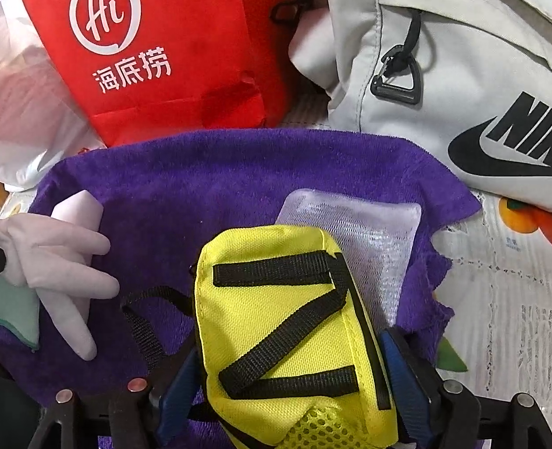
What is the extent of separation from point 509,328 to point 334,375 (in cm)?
13.3

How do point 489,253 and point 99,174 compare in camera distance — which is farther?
point 99,174

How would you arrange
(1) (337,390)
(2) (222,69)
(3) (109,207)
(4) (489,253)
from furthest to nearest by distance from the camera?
(3) (109,207) → (2) (222,69) → (4) (489,253) → (1) (337,390)

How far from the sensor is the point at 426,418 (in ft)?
0.171

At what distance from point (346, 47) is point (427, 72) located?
59 millimetres

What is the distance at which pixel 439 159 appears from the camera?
6.35 inches

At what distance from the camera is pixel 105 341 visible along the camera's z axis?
5.77 inches

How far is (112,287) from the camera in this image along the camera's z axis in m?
0.150

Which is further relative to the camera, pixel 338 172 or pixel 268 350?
pixel 338 172

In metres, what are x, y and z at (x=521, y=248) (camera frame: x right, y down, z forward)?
(0.187, 0.011, 0.146)

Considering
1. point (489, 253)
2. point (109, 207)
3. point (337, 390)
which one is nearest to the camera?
point (337, 390)

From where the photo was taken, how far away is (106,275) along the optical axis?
150 mm

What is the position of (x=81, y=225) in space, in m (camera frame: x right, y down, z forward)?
(-0.152, -0.005, 0.174)

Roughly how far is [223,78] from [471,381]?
26.0 cm

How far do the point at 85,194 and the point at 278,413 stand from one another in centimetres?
21.7

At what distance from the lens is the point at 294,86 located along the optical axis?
9.51 inches

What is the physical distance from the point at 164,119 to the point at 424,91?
8.29 inches

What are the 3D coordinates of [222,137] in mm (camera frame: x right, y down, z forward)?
(-39, -64, 190)

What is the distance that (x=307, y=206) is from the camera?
0.547 ft

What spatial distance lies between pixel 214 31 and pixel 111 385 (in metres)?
0.241

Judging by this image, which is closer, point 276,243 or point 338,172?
point 276,243

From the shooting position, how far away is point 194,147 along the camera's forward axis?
19.7 cm

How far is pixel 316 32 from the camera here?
0.166 m
